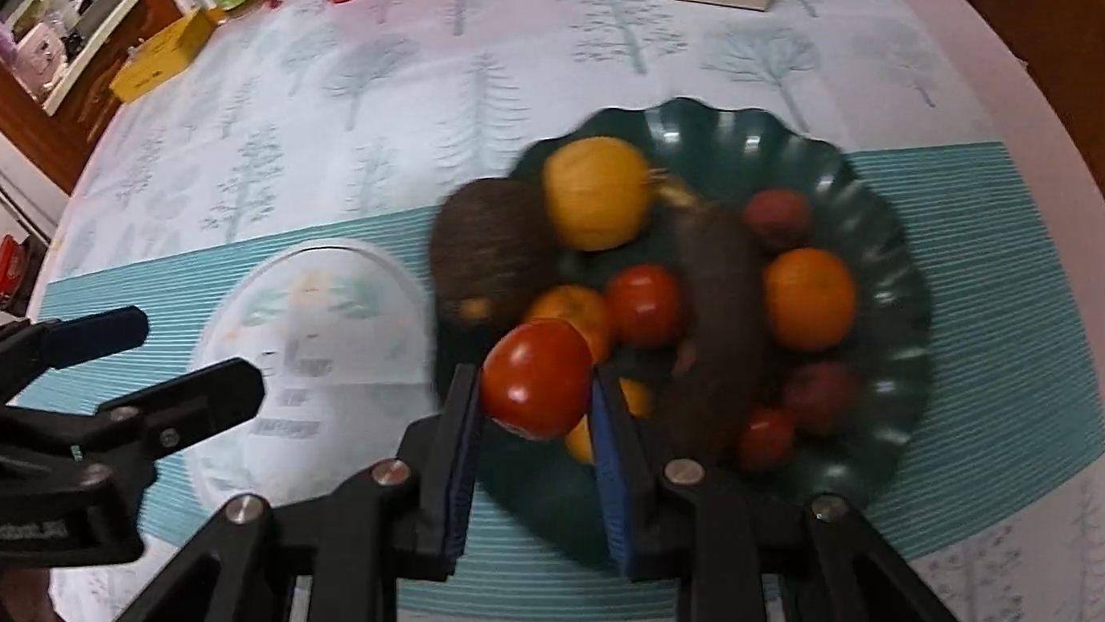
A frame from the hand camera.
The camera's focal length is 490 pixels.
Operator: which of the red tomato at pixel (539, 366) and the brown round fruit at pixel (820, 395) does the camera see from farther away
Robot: The brown round fruit.
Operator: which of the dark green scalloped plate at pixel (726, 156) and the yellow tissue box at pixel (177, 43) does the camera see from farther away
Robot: The yellow tissue box.
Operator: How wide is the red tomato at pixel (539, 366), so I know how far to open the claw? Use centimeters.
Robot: 2.6cm.
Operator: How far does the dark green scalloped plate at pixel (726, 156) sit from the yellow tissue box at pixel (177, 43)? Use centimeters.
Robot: 70.1cm.
